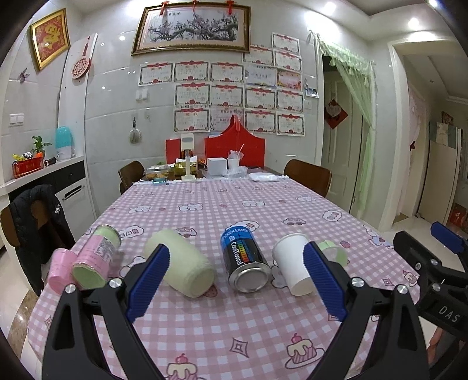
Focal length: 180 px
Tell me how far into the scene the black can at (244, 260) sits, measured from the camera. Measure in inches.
That's 9.5 in.
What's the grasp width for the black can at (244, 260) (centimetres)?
About 6.0 cm across.
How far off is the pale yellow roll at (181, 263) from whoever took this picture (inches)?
Around 8.9 in.
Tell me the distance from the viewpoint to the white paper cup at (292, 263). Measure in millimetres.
Roughly 250 mm.
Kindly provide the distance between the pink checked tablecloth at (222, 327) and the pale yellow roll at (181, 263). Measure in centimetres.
My estimate is 10.5 cm.
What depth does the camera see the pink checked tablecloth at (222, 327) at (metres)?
I'd estimate 0.192 m.
